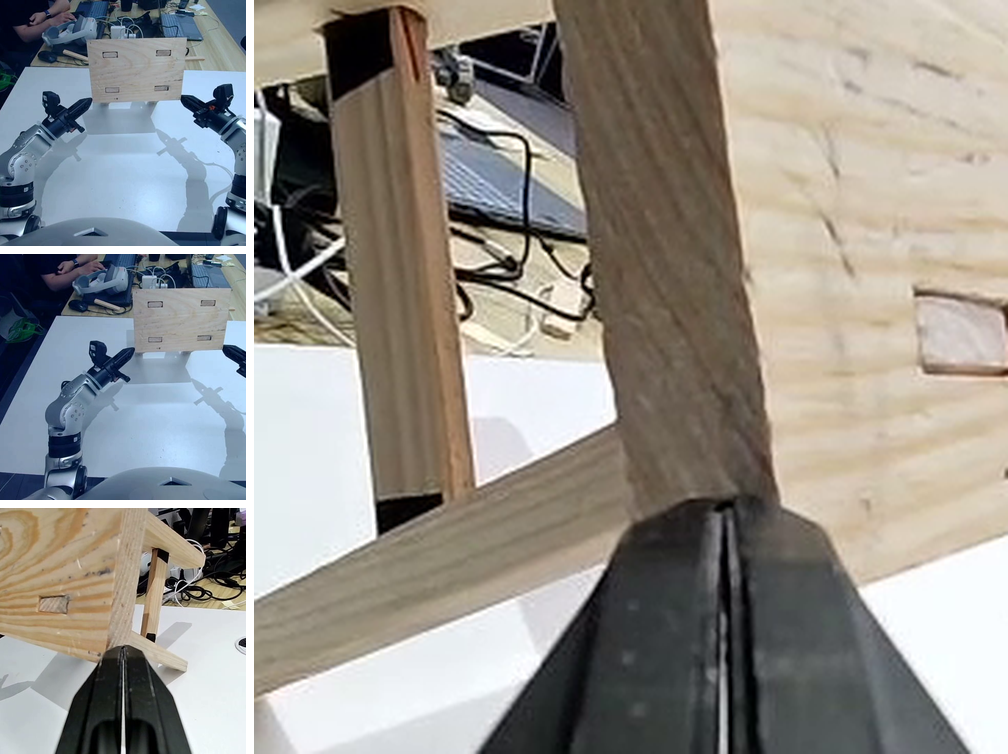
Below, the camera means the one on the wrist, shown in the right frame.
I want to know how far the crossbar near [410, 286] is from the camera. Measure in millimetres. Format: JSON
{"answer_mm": 188}

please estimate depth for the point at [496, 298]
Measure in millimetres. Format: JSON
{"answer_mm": 701}

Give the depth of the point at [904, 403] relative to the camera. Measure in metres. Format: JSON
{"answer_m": 0.119}

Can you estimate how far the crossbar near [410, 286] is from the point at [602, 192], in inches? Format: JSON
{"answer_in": 3.3}

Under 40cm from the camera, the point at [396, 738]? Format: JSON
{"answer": true}

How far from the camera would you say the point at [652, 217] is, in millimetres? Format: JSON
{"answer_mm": 111}

